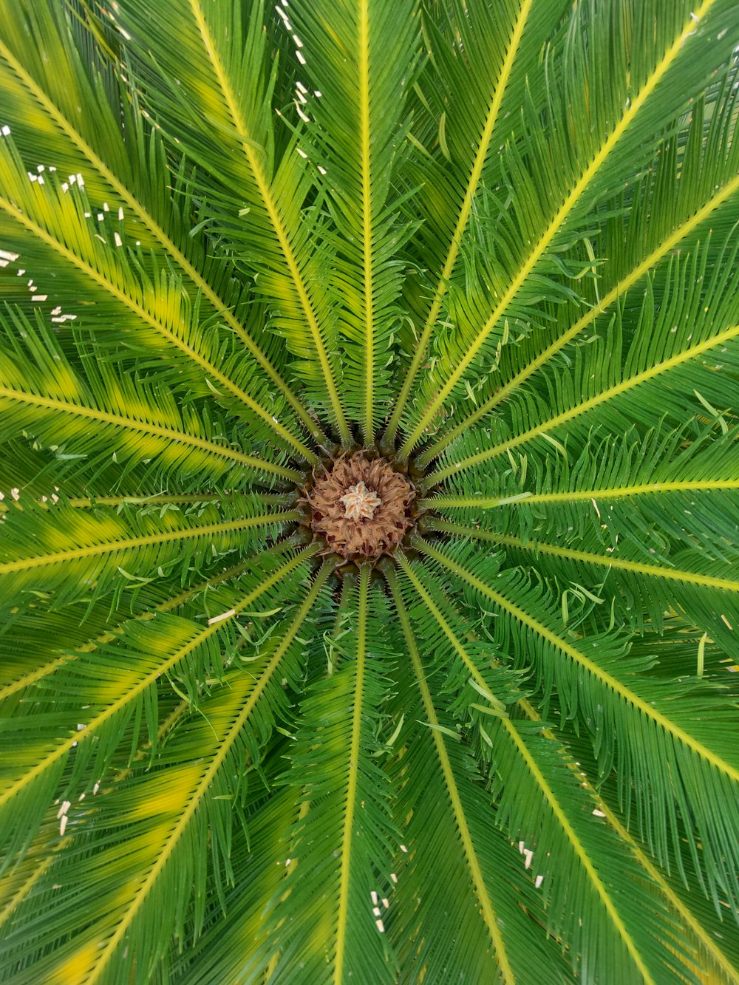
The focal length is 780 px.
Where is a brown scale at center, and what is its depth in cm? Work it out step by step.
Pixel: (361, 506)
Edges: (307, 493), (413, 521)
Apparent size = √((413 − 307)² + (521 − 493)²) = 110 px
True size ≈ 12.0 cm
Distance from the camera = focal length × true size / apparent size = 780 × 12.0 / 110 = 85.1 cm
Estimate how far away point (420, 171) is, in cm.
66.9
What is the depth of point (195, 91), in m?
0.60
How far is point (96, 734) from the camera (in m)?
0.60
